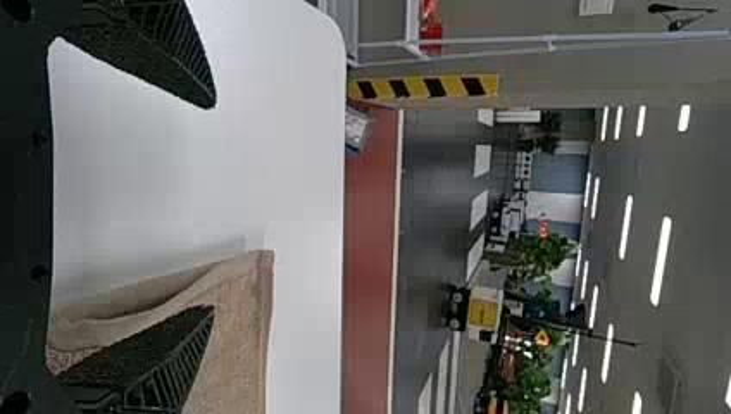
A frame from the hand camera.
Q1. Taking the spot at pixel (80, 211) as the closer one, how much farther is the spot at pixel (421, 332)? In centimeters, please.
A1. 397 centimeters

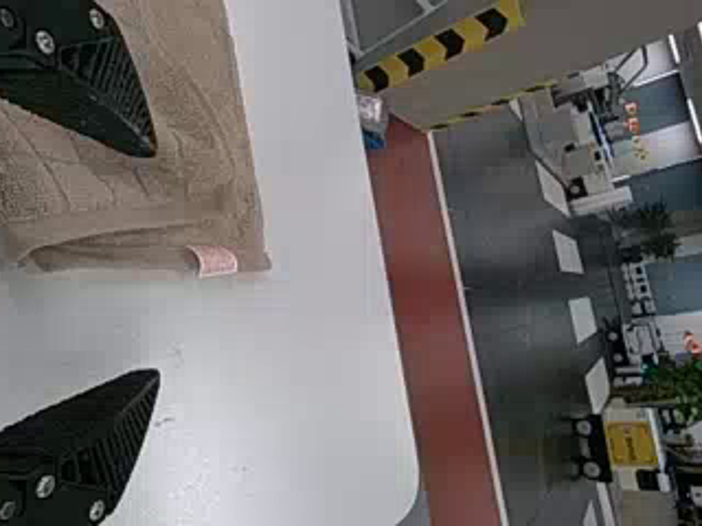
Q2. Taking the small pale label @ (218, 259) as the closer one, how much farther is the spot at pixel (696, 410)? In centimeters, please.
A2. 687 centimeters

